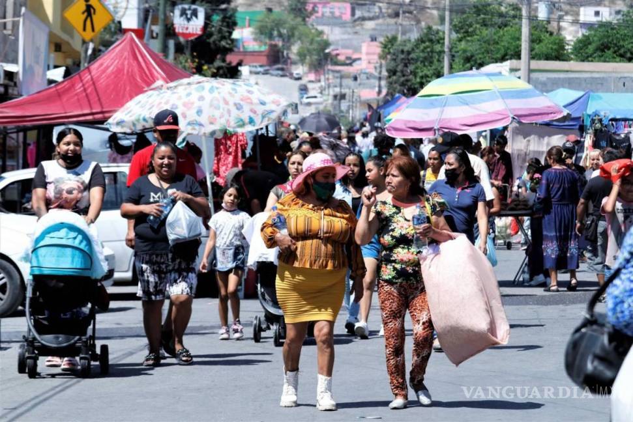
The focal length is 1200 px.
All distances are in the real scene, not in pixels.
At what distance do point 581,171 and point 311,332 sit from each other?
8.65 m

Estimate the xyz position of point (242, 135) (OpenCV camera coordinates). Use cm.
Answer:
(-123, -126, 2002)

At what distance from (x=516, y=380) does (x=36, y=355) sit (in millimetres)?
3660

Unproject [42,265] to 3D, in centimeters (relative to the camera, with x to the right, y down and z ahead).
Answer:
(-208, 41, 912)

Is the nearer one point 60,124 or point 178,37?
point 60,124

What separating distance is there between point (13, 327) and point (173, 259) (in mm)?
3992

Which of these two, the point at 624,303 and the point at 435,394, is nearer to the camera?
the point at 624,303

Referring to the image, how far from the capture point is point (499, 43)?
240 ft

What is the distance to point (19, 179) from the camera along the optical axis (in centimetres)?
1473

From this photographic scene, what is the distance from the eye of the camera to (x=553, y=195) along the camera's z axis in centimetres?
1597

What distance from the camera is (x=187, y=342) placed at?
11.5 metres

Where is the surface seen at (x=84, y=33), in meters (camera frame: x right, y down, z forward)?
(-4.53, -3.47, 23.42)

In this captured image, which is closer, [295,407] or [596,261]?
[295,407]

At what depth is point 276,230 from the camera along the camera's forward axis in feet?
26.7

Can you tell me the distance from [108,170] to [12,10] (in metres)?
9.65

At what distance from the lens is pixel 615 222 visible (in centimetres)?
1266

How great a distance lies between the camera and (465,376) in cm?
926

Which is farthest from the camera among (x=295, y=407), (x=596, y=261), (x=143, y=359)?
(x=596, y=261)

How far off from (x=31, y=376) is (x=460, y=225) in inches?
156

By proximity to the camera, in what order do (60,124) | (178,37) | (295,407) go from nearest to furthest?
(295,407)
(60,124)
(178,37)

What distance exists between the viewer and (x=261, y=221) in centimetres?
1091

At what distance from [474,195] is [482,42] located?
6580 centimetres

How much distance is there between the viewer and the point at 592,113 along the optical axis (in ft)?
84.5
